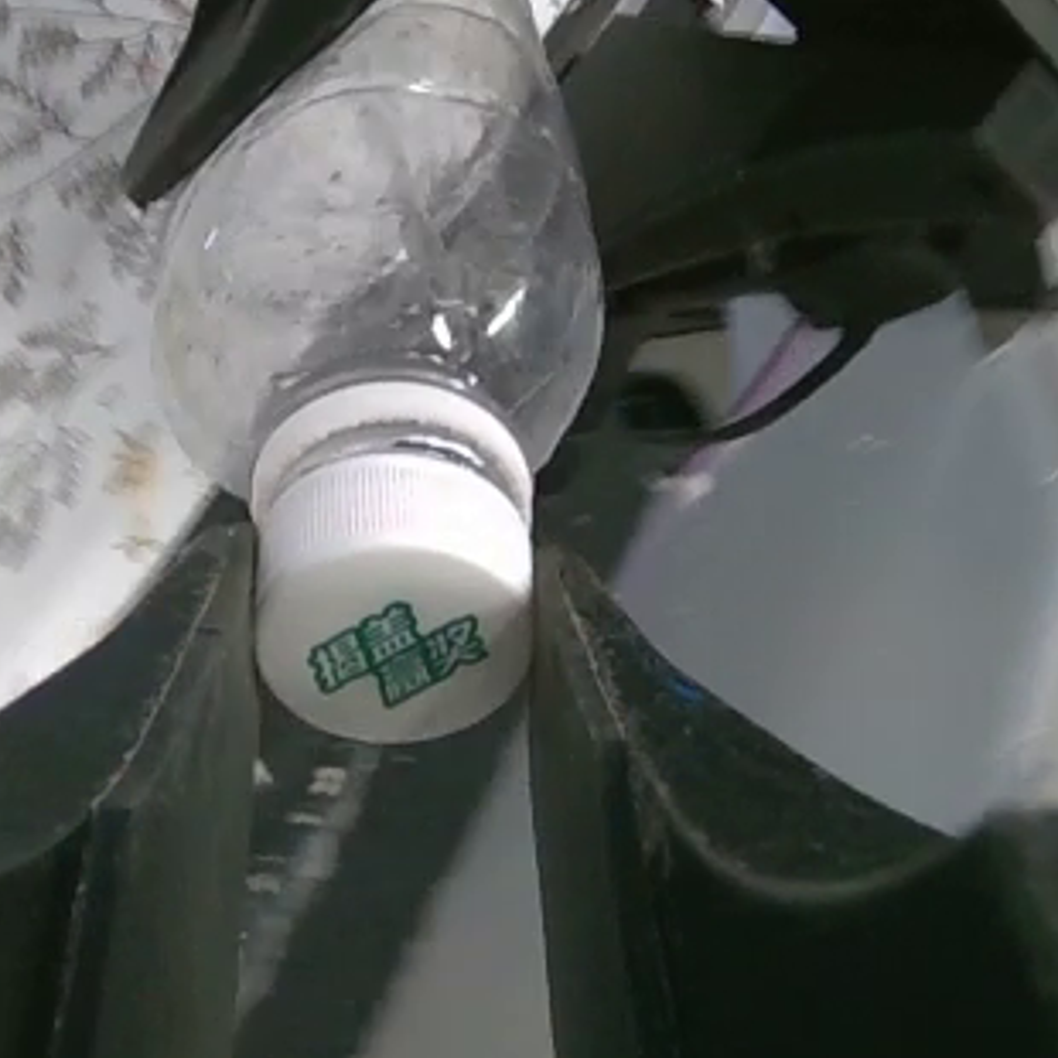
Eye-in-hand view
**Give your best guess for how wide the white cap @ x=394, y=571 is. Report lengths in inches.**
roughly 1.1 inches

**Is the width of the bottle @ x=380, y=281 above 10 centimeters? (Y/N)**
N.

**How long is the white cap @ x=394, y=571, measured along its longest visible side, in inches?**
Somewhere around 1.5 inches.

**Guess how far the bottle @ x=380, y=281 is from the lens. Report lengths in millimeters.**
It's 158 millimeters away.

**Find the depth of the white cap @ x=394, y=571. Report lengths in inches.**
About 5.1 inches from the camera.

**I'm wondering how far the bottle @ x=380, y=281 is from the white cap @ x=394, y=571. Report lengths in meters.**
Somewhere around 0.043 meters.

